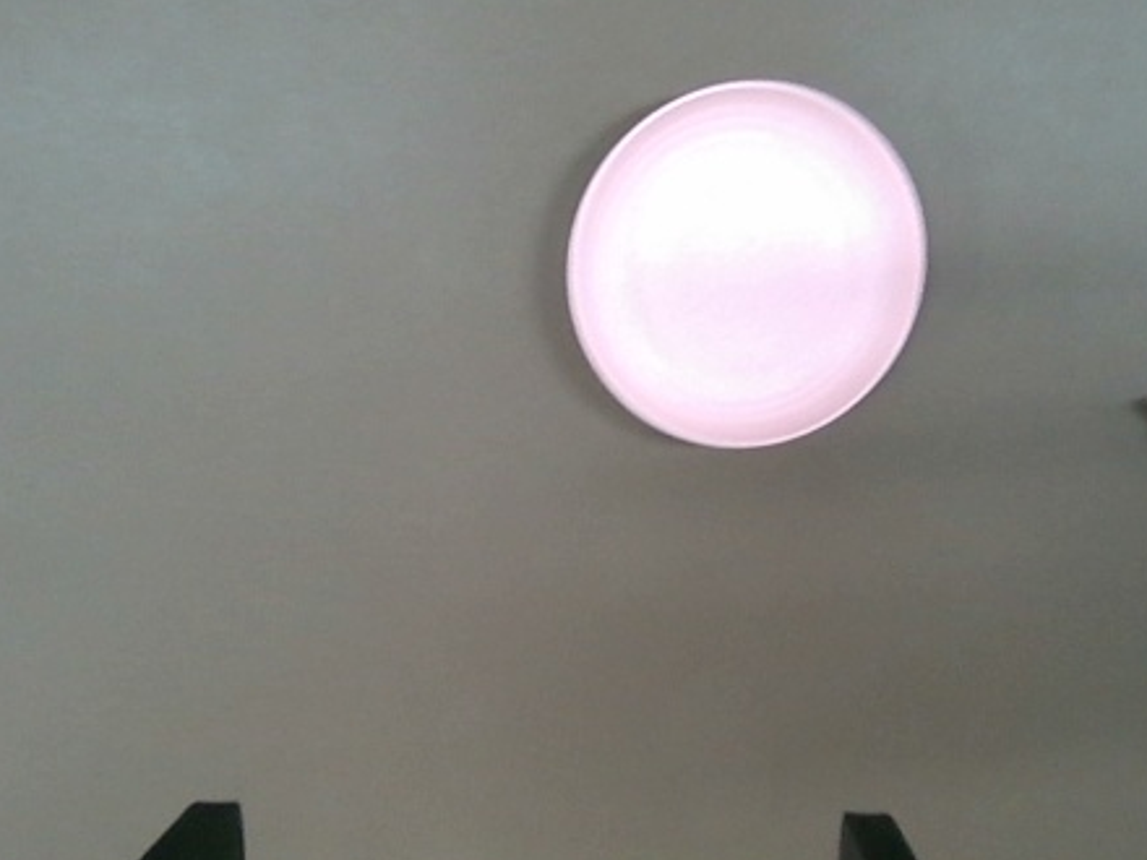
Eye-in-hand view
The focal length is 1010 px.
[request] Estimate depth: the pink plate.
[reply] The depth is 22.5 inches.
[request] width check, the pink plate vs 14 inches: is it wider
[reply] no
